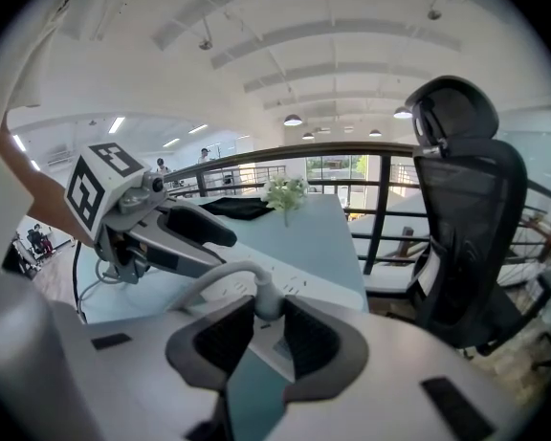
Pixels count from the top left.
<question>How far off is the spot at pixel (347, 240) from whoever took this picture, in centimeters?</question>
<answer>about 26.6 cm</answer>
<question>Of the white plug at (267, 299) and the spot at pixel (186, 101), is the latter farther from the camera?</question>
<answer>yes</answer>
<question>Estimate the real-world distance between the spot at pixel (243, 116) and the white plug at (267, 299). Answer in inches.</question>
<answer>about 213.3 in</answer>
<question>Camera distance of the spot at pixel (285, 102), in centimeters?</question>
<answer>about 432.3 cm</answer>
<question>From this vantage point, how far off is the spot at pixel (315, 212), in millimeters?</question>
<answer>about 436 mm</answer>
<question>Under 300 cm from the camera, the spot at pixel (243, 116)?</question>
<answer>no</answer>
